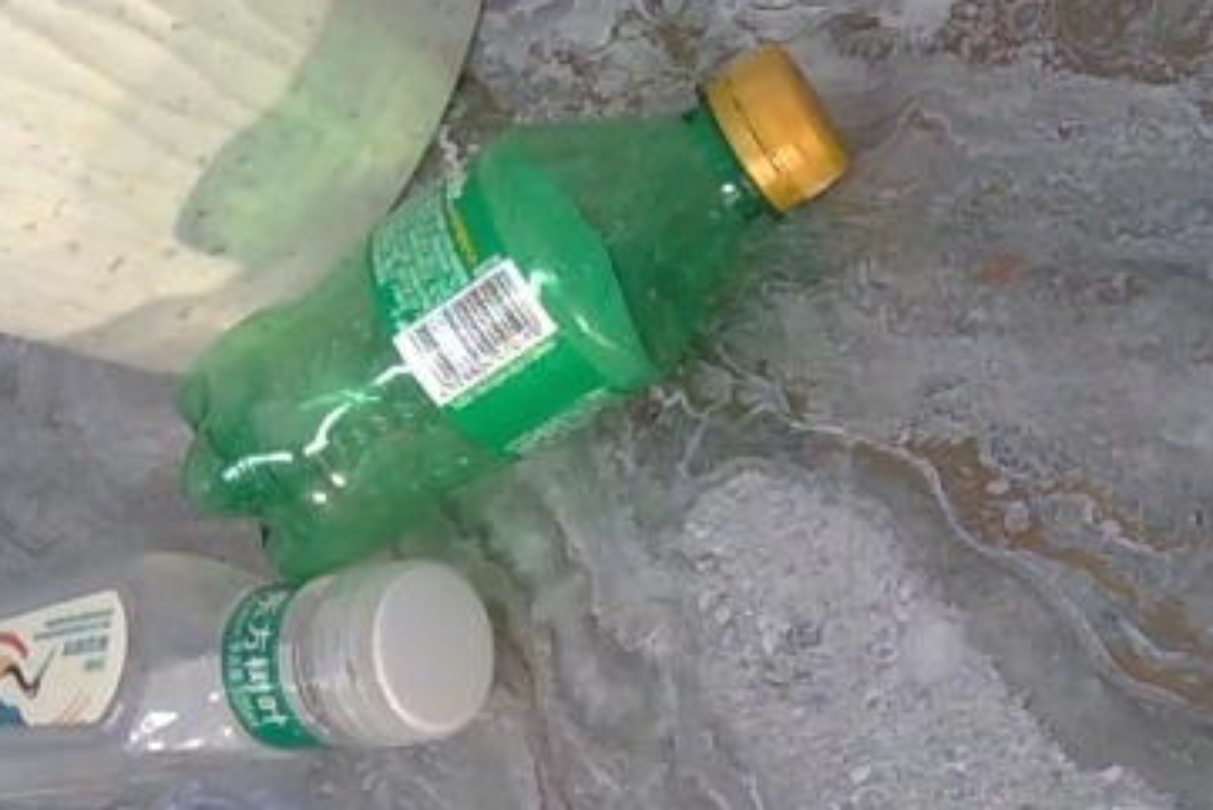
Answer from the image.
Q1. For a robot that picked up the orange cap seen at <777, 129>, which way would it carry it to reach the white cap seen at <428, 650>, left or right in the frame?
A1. Left.

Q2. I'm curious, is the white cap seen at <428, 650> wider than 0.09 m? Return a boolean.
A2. False

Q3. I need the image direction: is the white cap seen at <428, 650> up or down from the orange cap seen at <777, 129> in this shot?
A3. Down.

